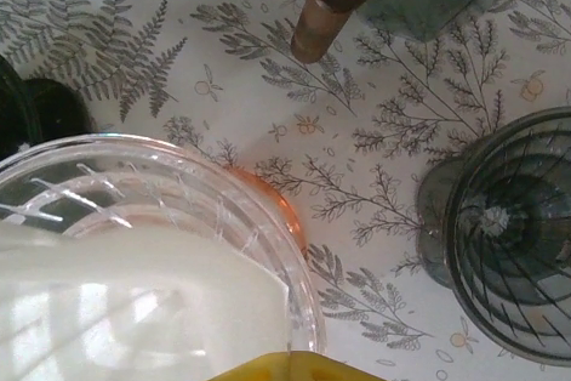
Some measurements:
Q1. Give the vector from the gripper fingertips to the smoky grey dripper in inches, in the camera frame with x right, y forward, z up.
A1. (5.5, 5.8, 0.7)

